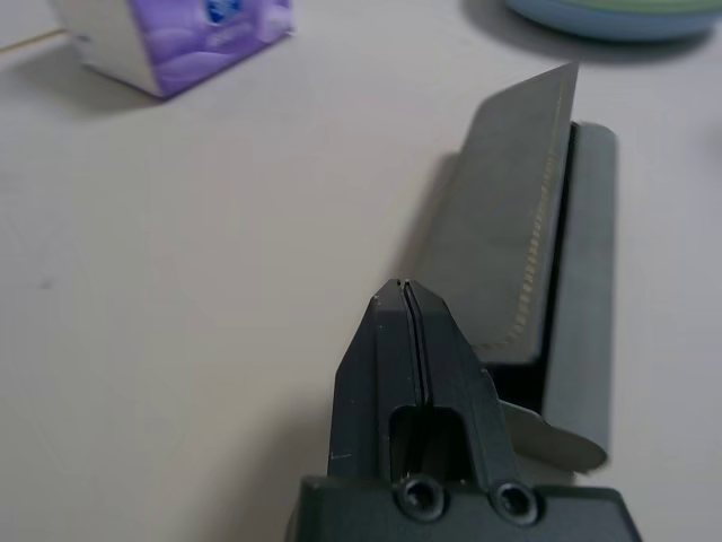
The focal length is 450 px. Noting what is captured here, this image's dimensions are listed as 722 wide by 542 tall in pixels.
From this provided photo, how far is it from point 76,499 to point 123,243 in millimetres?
107

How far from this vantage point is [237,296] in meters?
0.18

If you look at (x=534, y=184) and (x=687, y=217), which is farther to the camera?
(x=687, y=217)

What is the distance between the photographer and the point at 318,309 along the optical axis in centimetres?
17.6

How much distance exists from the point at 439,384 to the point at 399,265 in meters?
0.11

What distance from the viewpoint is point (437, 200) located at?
0.703 feet

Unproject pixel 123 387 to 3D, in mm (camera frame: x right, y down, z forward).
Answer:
(-83, 40, 155)

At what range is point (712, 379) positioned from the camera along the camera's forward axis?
158mm

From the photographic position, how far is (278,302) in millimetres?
178

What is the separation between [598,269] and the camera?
15.3cm

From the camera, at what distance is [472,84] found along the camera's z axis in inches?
11.25

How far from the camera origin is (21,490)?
0.441 feet

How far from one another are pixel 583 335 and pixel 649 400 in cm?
4.4

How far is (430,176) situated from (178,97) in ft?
0.55

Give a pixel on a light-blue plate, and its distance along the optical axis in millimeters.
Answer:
[616, 19], 292 millimeters

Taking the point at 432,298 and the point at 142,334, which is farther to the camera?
the point at 142,334

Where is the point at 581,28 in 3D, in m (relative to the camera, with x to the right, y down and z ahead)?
(0.155, -0.172, 0.307)

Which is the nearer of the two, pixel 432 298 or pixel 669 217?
pixel 432 298
